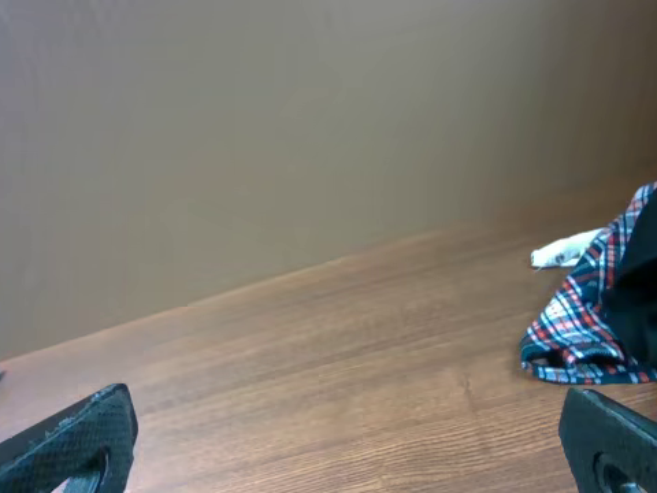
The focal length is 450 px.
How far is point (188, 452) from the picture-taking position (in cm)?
38.5

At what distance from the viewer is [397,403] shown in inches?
13.98

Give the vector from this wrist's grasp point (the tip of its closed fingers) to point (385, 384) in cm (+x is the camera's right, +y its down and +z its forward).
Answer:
(4.3, 8.4, 28.5)

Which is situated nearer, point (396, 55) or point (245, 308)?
point (396, 55)

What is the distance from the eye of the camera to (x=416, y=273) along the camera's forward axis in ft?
1.741

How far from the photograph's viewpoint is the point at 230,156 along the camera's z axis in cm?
57.6

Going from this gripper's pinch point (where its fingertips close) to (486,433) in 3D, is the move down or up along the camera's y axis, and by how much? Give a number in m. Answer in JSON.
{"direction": "down", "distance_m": 0.096}

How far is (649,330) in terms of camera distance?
291mm

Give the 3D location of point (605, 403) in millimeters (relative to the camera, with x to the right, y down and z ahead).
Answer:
(52, 29, 79)

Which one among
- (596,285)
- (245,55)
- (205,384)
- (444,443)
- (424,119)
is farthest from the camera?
(424,119)

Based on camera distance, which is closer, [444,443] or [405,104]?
[444,443]

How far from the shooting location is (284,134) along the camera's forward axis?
566mm

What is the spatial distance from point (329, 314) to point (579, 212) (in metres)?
0.335

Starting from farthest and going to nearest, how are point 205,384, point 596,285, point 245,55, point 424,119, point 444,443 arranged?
1. point 424,119
2. point 245,55
3. point 205,384
4. point 596,285
5. point 444,443

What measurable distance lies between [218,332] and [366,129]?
0.315 metres

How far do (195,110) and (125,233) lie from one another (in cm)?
19.7

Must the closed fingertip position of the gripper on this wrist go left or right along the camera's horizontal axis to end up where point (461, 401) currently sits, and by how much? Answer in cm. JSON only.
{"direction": "right", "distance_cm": 9.6}

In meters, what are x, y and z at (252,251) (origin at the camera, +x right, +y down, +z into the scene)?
(-0.105, 0.007, 0.633)

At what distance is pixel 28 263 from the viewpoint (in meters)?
0.631

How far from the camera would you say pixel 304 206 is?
1.993 feet

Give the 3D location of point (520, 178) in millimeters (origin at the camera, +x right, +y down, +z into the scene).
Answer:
(268, -94, 600)

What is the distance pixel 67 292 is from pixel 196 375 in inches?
11.41

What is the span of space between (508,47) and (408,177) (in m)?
0.200

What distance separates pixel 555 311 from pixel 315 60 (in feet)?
1.260

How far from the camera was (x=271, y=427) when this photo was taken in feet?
1.238

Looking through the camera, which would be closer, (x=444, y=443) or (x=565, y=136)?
(x=444, y=443)

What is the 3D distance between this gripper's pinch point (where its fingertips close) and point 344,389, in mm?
311
